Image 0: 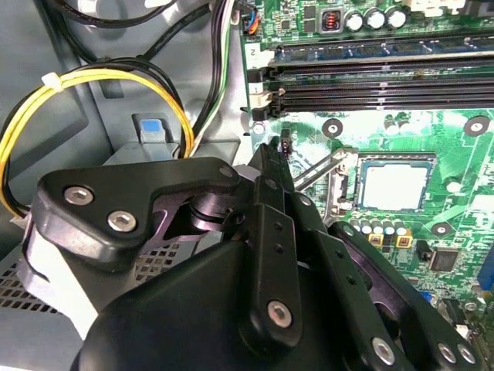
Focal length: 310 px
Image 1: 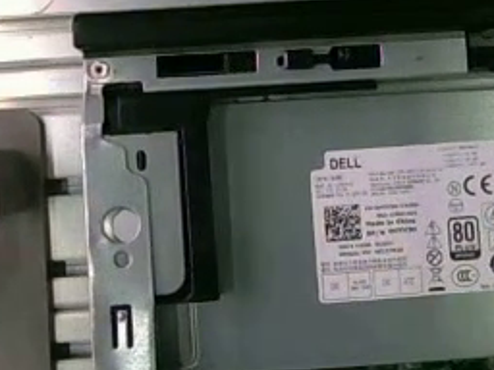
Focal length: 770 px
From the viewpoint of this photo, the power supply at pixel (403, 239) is 216 mm away.
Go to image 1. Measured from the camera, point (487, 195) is 216 mm away.
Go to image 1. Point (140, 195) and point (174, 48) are 40 mm apart.
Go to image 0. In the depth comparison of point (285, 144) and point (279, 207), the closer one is point (279, 207).
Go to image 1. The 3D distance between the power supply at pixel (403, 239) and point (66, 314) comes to 212 mm.
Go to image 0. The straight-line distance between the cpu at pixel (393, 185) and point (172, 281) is 160 mm.
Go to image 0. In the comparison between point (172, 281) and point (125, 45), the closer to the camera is point (172, 281).
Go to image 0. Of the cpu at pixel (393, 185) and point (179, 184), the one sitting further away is the cpu at pixel (393, 185).
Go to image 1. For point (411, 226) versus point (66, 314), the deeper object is point (66, 314).
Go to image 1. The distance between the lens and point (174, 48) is 204 mm.
